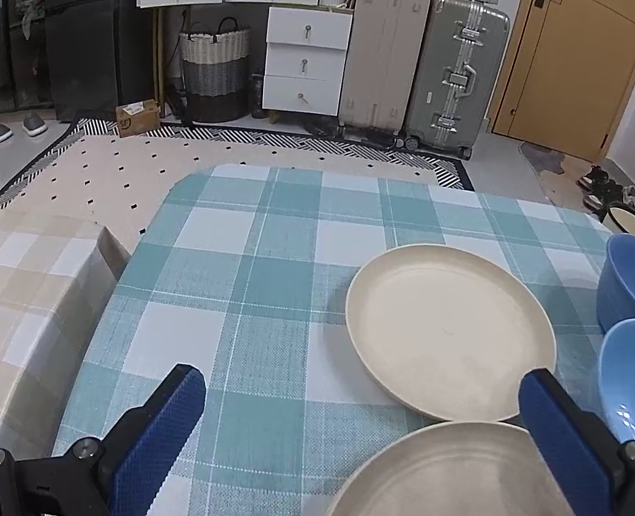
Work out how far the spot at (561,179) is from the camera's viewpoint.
76.7 inches
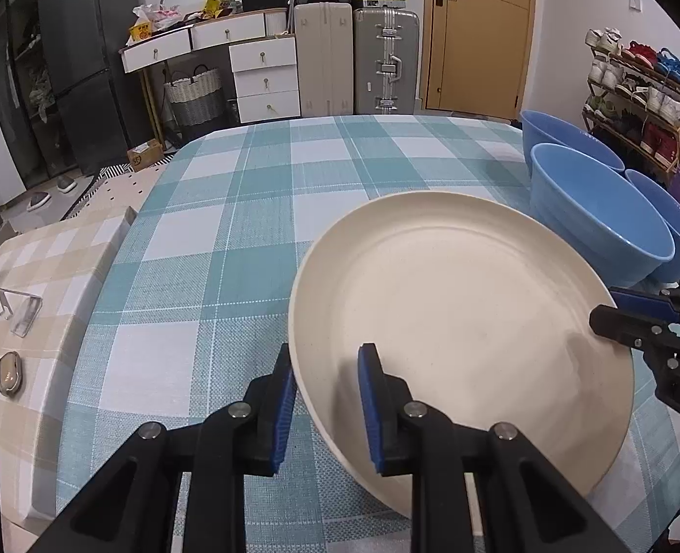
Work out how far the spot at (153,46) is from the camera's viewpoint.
47.1 inches
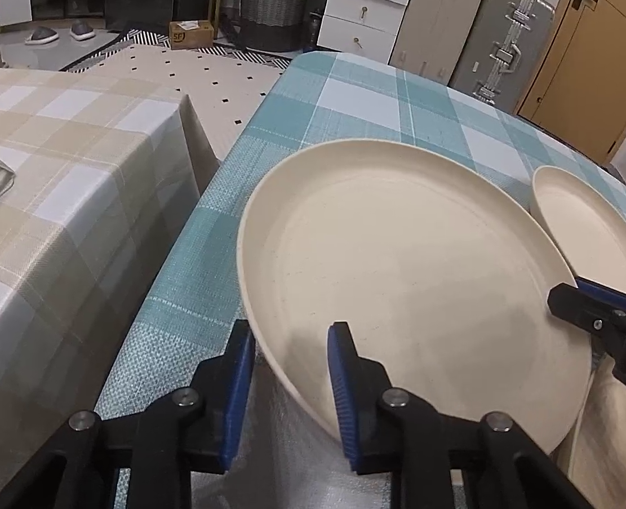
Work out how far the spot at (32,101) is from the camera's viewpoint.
15.8 inches
